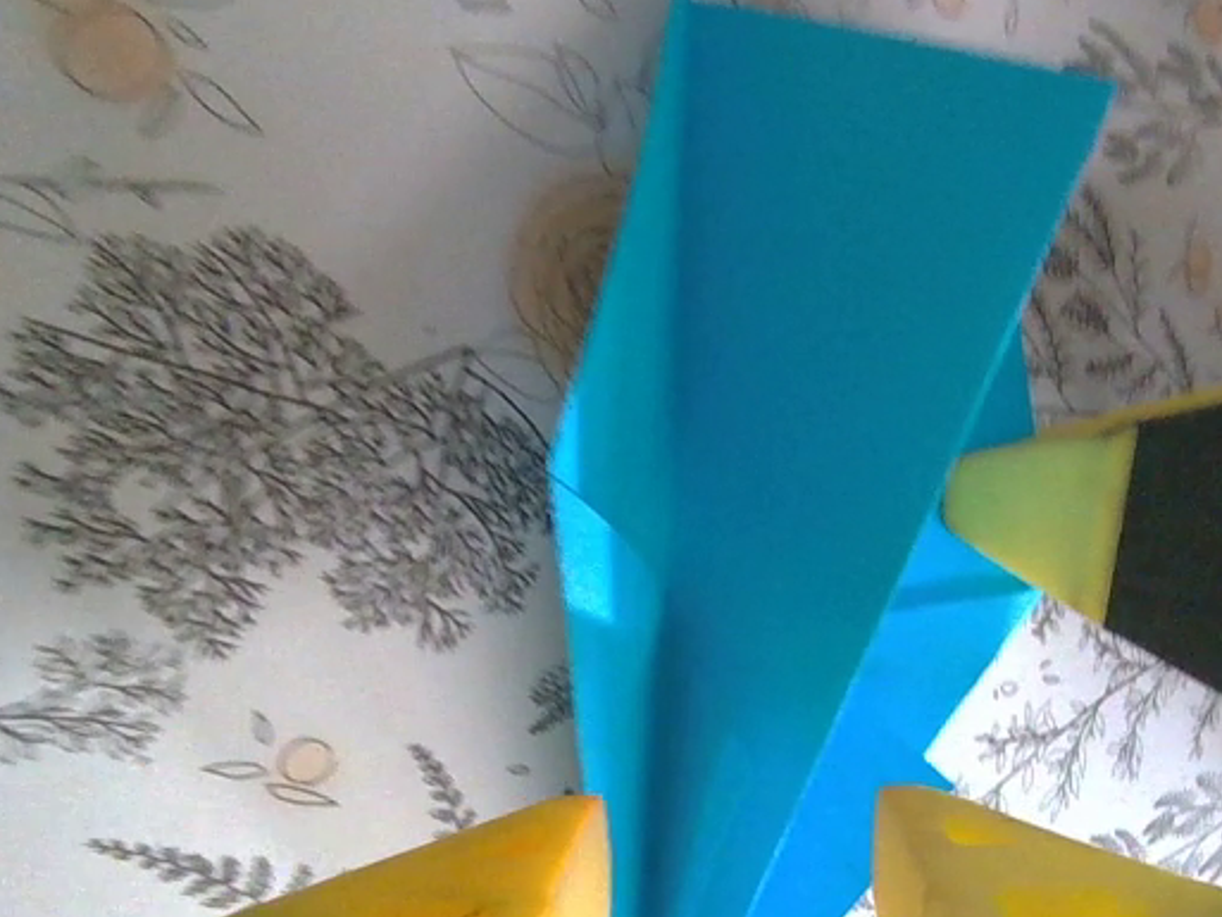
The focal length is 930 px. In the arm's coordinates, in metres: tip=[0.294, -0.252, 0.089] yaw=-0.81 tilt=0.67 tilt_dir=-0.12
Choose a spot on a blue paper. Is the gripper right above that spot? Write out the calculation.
Blue paper: at (846, 203)
Going straight down, the gripper lands at: (515, 691)
Error right in the image ~ 0.033 m
Error up in the image ~ 0.072 m
Image right, in the arm's axes = (cos(yaw), sin(yaw)) = (cos(-0.81), sin(-0.81)) = (0.689, -0.724)
Image up, in the arm's axes = (-sin(yaw), cos(yaw)) = (0.724, 0.689)
Move = error right * image right + error up * image up = 0.033 * (0.689, -0.724) + 0.072 * (0.724, 0.689) = (0.075, 0.026) m
New position = tip + move = (0.294, -0.252) + (0.075, 0.026) = (0.369, -0.226) m
Distance to move = sqrt(0.075**2 + 0.026**2) = 0.079 m
Lined up (within 0.02 m)? 0.079 >= 0.02, so no
